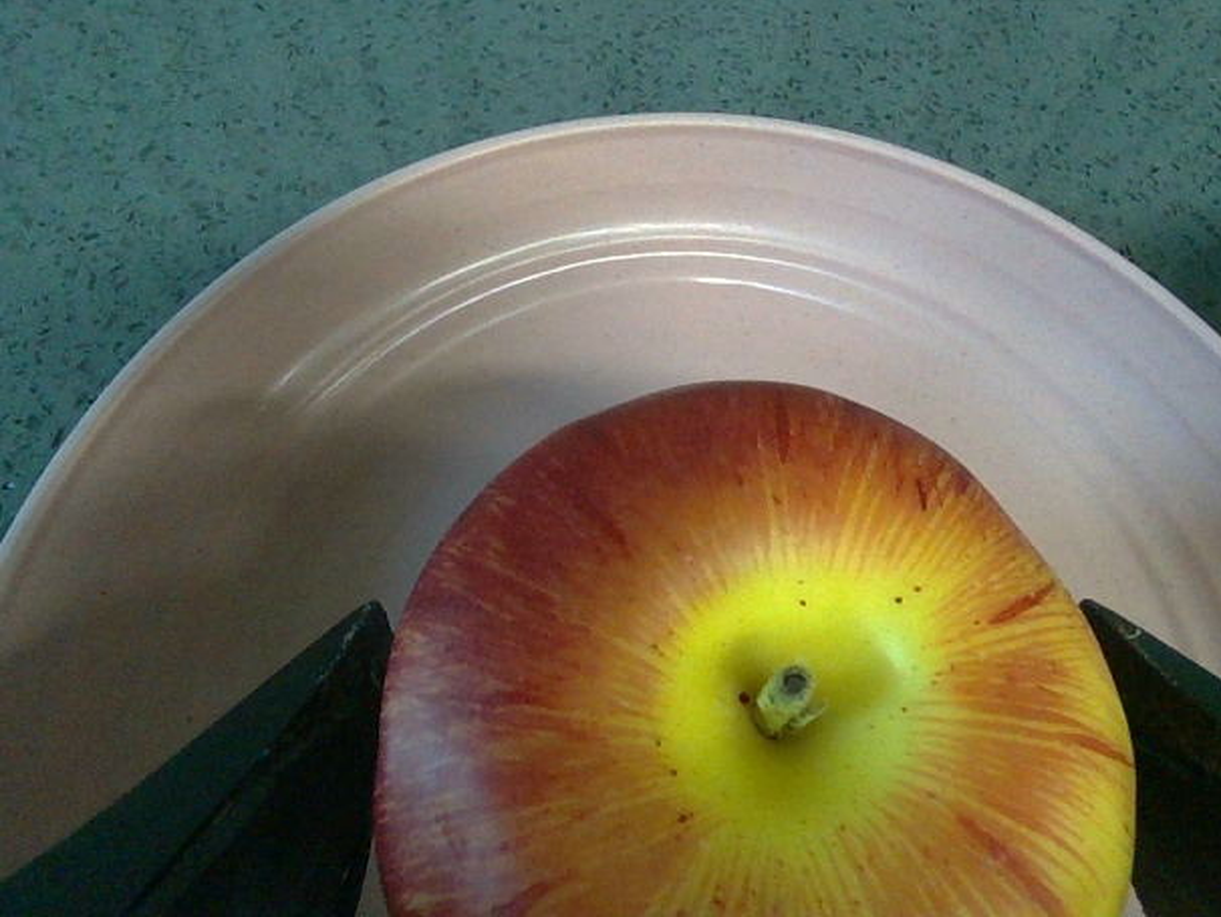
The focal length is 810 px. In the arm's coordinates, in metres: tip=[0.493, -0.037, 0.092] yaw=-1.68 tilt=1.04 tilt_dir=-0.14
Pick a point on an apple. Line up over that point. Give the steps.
Apple: at (736, 656)
Going straight down, the gripper lands at: (714, 614)
Offset right in the picture ≈ -0.004 m
Offset up in the picture ≈ -0.013 m
Picture right, in the arm's axes = (cos(yaw), sin(yaw)) = (cos(-1.68), sin(-1.68)) = (-0.109, -0.994)
Picture up, in the arm's axes = (-sin(yaw), cos(yaw)) = (0.994, -0.109)
Move = offset right × picture right + offset up × picture up = -0.004 × (-0.109, -0.994) + (-0.013) × (0.994, -0.109) = (-0.012, 0.005) m
Goal = tip + move = (0.493, -0.037) + (-0.012, 0.005) = (0.481, -0.032) m
Length of the move = √((-0.012)² + 0.005²) = 0.013 m
Lined up already (within 0.02 m)? 0.013 < 0.02, so yes
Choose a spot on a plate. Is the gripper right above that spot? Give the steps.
Plate: at (266, 478)
Going straight down, the gripper lands at: (714, 614)
Offset right in the picture ≈ -0.068 m
Offset up in the picture ≈ 0.026 m
Picture right, in the arm's axes = (cos(yaw), sin(yaw)) = (cos(-1.68), sin(-1.68)) = (-0.109, -0.994)
Picture up, in the arm's axes = (-sin(yaw), cos(yaw)) = (0.994, -0.109)
Move = offset right × picture right + offset up × picture up = -0.068 × (-0.109, -0.994) + 0.026 × (0.994, -0.109) = (0.033, 0.065) m
Goal = tip + move = (0.493, -0.037) + (0.033, 0.065) = (0.526, 0.028) m
Length of the move = √(0.033² + 0.065²) = 0.073 m
Lined up (within 0.02 m)? 0.073 ≥ 0.02, so no
